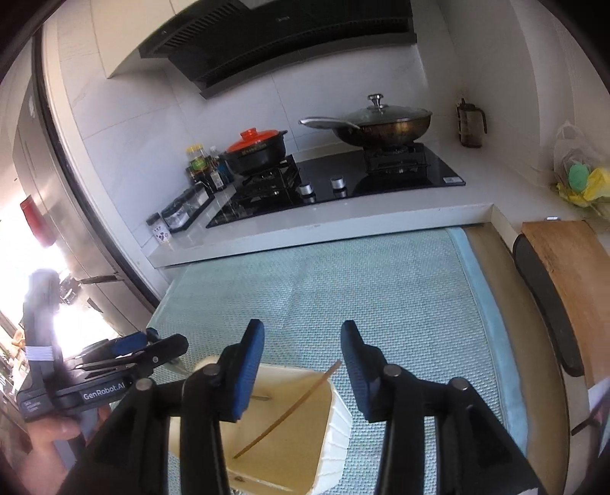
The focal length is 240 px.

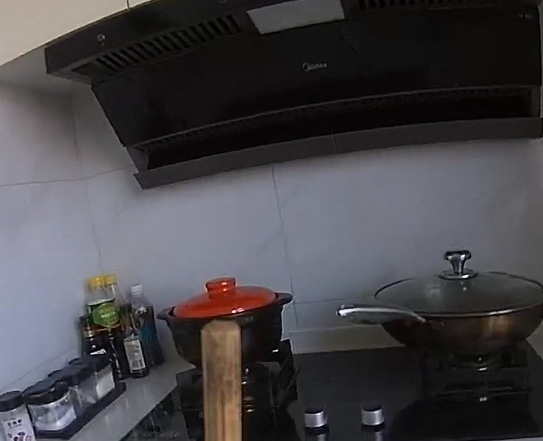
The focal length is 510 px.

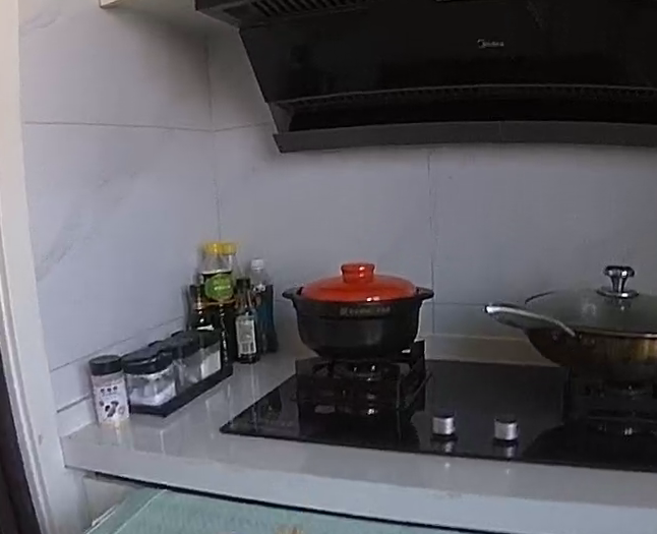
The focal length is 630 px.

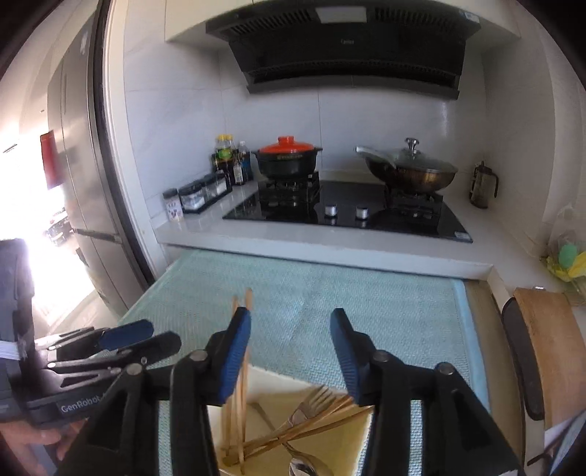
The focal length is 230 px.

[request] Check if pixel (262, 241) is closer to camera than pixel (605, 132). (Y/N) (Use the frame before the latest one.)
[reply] N
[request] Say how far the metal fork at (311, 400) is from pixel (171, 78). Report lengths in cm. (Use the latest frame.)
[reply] It comes to 102.6 centimeters.
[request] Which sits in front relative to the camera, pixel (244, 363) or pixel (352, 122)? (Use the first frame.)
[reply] Pretty sure it's pixel (244, 363).
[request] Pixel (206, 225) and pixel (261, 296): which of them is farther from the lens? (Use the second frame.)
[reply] Pixel (206, 225) is farther.
